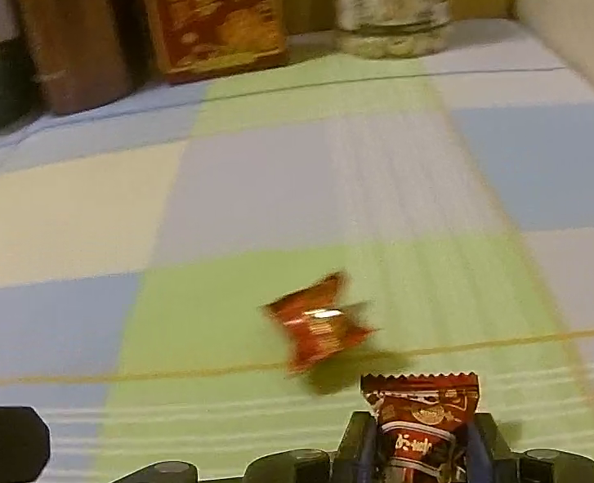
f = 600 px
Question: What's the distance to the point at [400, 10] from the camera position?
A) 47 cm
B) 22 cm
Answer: A

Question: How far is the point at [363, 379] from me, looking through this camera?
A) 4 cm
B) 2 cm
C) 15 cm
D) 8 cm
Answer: C

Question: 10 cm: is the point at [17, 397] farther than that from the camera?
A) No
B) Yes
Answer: B

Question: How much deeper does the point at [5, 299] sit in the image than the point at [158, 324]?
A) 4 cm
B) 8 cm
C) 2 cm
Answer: A

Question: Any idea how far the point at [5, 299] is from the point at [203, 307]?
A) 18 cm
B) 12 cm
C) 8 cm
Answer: B

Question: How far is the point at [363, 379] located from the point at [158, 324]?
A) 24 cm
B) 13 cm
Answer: B

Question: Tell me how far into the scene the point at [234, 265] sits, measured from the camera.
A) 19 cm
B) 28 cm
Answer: B

